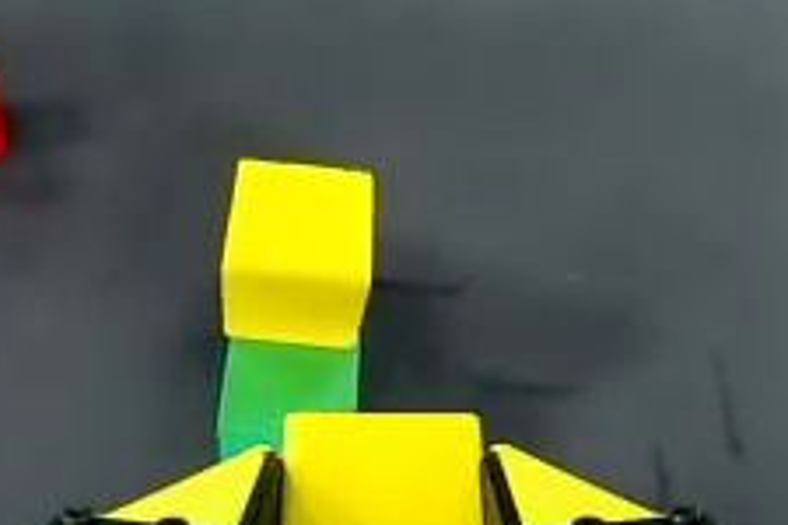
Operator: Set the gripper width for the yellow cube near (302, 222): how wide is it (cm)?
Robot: 3.0cm
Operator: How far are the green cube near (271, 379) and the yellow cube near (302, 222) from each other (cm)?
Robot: 3.7cm
